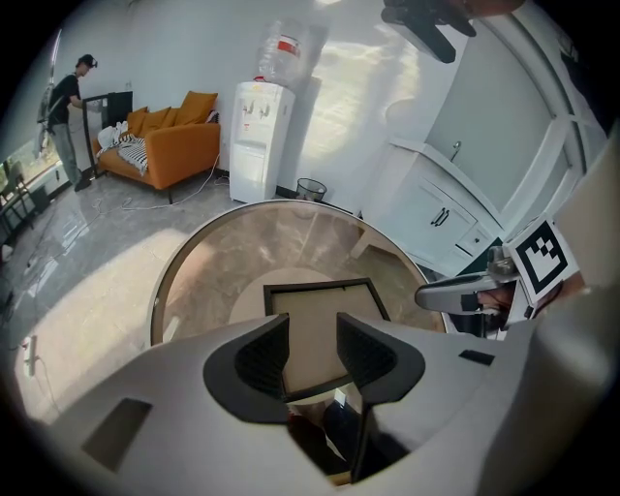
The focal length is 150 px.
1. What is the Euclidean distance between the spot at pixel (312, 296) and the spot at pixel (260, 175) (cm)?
95.4 cm
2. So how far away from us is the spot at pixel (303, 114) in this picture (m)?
0.860 m
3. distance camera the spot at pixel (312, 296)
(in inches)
8.9 in
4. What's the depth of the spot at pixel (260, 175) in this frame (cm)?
91.9 cm
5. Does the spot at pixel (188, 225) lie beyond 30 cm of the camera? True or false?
true
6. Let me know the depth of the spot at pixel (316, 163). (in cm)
108.3 cm
